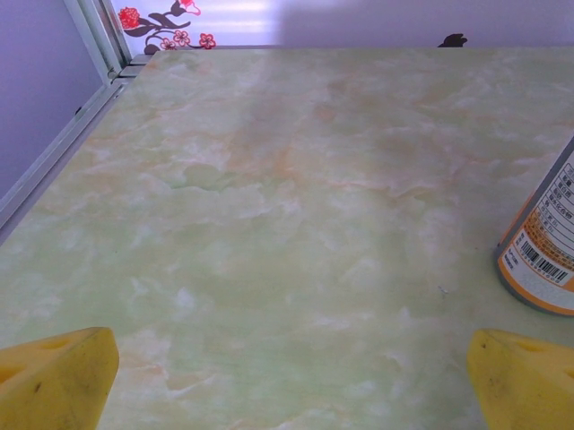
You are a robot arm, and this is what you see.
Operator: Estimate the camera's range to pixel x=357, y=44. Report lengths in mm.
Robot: 402
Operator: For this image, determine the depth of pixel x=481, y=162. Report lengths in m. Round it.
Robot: 0.25
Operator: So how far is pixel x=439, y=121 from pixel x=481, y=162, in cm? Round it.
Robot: 5
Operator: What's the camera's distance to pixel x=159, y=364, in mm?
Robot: 169
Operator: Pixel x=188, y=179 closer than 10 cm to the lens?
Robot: no
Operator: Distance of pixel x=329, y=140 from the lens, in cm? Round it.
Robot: 28
